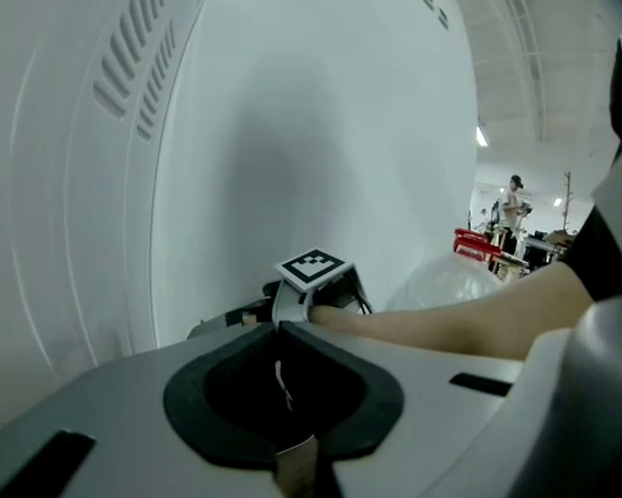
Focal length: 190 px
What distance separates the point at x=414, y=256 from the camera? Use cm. 54.9
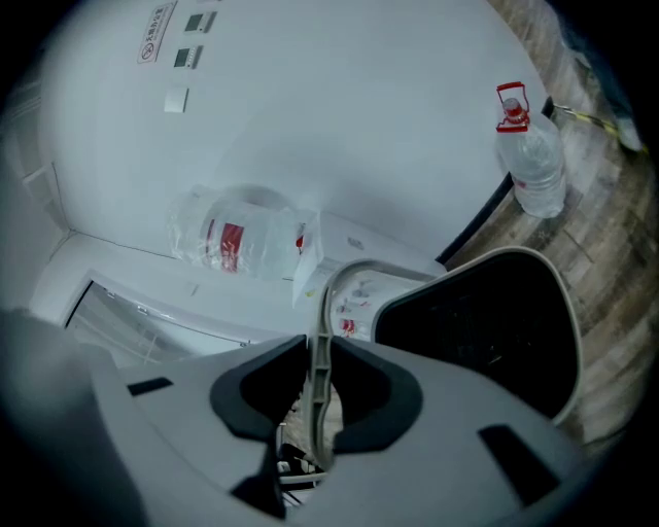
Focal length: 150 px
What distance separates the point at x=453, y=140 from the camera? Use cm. 35.7
